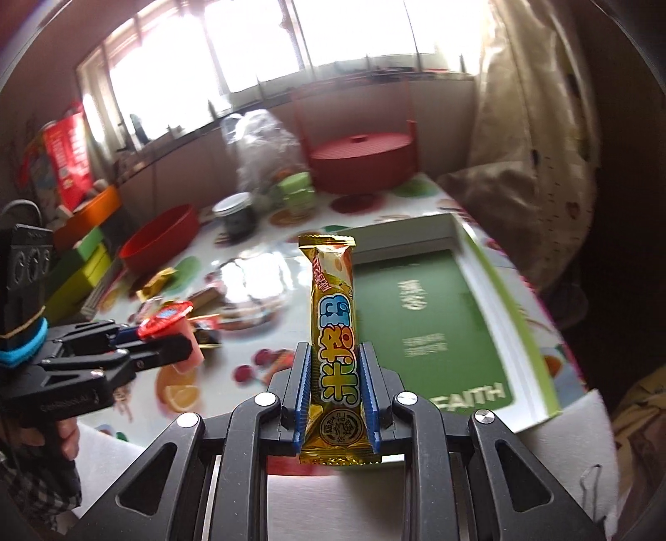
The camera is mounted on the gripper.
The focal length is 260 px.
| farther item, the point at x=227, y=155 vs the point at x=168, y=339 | point at x=227, y=155 |
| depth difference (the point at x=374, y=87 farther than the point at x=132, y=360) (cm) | 38.9 |
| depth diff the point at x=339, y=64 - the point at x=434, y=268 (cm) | 24.0 |
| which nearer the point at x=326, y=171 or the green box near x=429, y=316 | green box near x=429, y=316 |
